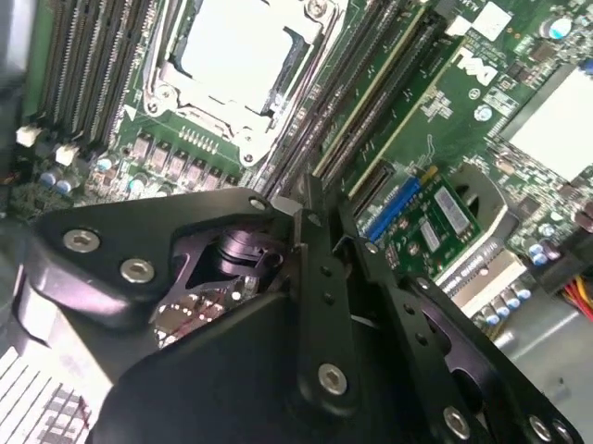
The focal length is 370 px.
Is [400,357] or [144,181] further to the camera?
[144,181]

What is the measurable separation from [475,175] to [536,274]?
109mm

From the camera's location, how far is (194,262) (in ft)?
0.319

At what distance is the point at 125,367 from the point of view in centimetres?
6.3

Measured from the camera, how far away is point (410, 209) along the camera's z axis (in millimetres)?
195

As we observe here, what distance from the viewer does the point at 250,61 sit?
0.171 metres

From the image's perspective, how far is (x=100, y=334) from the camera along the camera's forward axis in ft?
0.216

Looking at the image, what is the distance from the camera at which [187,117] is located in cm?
19.0

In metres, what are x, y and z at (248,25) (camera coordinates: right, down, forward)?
(-0.021, -0.087, 0.163)

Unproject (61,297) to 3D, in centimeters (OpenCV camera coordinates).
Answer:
(-4.3, 1.4, 6.6)

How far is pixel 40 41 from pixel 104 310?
0.175 m

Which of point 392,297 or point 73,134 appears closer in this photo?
point 392,297

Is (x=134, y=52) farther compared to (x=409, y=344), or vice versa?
(x=134, y=52)

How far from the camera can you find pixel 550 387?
0.693ft

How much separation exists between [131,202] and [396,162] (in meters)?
0.151

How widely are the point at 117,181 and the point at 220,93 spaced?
0.087 metres

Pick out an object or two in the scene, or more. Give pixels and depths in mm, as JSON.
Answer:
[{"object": "socket", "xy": [233, 55], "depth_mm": 169}]

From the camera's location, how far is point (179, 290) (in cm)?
9.3
